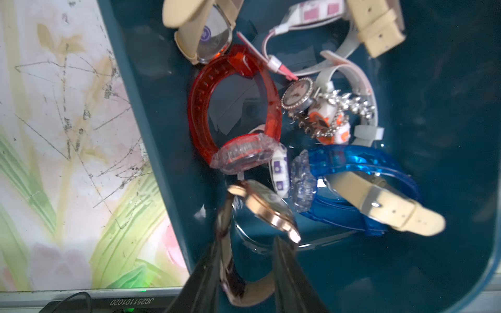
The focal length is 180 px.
1. how far left-right is the dark teal tray seen at (434, 81) relative to the hand
1) 4.3 inches left 2) 4.3 inches right
2
2. How much approach distance remains between the fingertips and the dark teal tray seen at (434, 81)?
1) 4.3 inches 2) 1.8 inches 3) 2.8 inches
2
